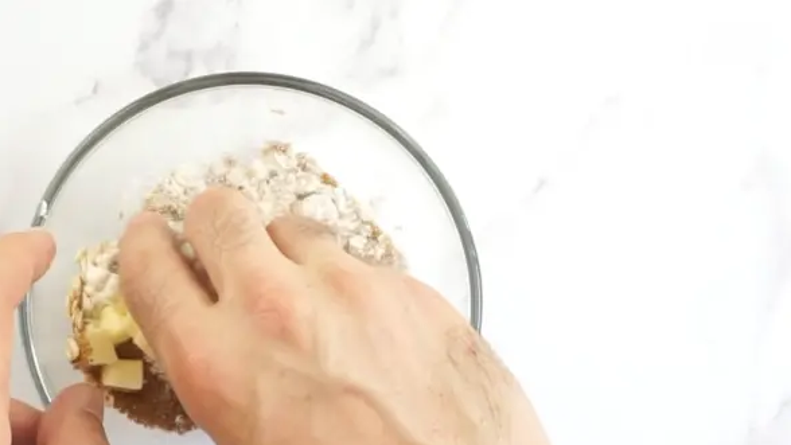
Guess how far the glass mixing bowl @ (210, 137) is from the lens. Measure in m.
about 0.659 m
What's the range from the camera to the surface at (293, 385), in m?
about 0.537 m
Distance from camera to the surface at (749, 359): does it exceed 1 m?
no
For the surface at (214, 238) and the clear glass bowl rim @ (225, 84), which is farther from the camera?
the clear glass bowl rim @ (225, 84)
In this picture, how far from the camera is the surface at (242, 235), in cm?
about 55.4 cm
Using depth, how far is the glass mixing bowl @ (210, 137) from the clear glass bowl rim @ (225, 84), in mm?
about 29 mm
